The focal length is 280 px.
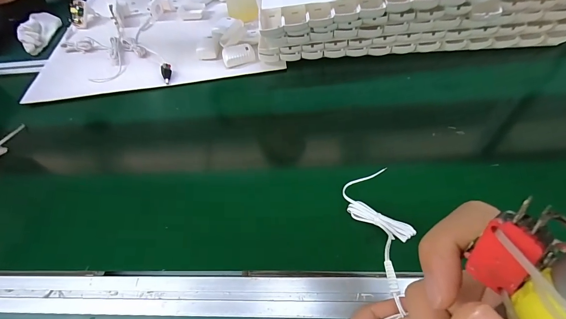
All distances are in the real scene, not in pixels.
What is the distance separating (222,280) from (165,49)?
480mm

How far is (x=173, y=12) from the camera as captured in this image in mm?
695

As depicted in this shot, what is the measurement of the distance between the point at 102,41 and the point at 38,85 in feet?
0.753

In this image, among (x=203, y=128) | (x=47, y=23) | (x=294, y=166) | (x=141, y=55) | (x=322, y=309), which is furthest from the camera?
(x=294, y=166)

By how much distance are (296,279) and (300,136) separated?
75.9cm

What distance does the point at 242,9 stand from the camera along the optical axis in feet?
2.067

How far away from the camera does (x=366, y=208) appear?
0.338 metres

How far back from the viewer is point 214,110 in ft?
3.087

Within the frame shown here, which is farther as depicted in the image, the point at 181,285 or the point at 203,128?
the point at 203,128

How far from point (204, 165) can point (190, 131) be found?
0.435 feet

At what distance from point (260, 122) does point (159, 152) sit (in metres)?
0.357

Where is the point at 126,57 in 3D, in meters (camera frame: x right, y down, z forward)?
(-0.330, -0.215, 0.598)

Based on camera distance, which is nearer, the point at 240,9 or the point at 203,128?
the point at 240,9

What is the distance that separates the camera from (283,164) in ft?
3.488

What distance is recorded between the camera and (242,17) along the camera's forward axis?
0.635m

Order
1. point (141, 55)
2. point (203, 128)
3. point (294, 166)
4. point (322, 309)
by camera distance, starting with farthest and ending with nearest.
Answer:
point (294, 166), point (203, 128), point (141, 55), point (322, 309)

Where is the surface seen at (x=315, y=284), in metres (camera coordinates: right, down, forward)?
(0.036, 0.140, 0.318)

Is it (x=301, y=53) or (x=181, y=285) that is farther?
(x=301, y=53)

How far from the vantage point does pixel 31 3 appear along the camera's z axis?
779mm

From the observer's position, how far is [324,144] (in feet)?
3.480

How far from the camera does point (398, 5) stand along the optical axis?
0.428 metres

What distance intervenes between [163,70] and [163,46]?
95 mm

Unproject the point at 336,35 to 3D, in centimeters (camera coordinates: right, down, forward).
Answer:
(9.1, -21.2, 48.6)
